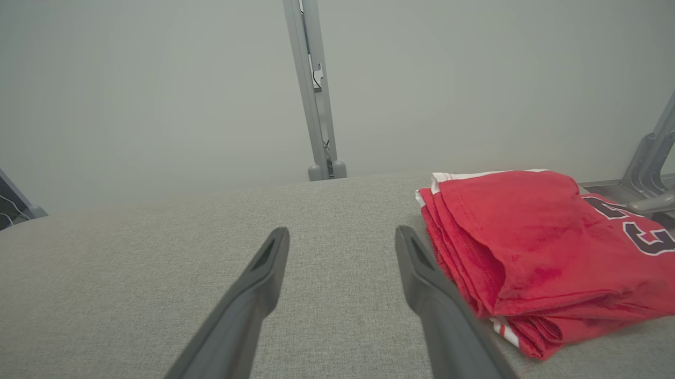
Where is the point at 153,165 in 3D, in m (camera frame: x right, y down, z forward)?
(-0.541, -0.072, 0.778)

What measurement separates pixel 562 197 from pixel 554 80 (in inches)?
24.31

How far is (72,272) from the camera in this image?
325 mm

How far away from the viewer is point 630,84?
0.662 meters

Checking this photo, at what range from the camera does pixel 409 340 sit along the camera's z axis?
20.7 cm

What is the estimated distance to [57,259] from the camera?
357 millimetres

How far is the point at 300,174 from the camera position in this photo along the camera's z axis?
809 mm

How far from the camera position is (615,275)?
0.670 feet

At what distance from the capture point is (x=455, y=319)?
0.225 ft

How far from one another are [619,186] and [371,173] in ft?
2.753

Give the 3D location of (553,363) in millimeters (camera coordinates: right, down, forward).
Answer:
(155, 125, 184)

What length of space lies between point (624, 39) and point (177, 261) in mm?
1034

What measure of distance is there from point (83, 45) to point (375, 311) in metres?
0.850

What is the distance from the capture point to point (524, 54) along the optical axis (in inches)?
24.77

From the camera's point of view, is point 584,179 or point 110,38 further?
point 584,179

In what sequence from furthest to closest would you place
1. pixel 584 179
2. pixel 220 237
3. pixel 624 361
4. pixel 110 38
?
pixel 584 179 > pixel 110 38 > pixel 220 237 > pixel 624 361

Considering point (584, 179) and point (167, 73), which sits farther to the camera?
point (584, 179)

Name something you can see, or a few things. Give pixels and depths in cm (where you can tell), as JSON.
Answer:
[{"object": "grey bracket", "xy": [652, 168]}, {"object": "garment", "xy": [537, 249], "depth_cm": 22.6}]
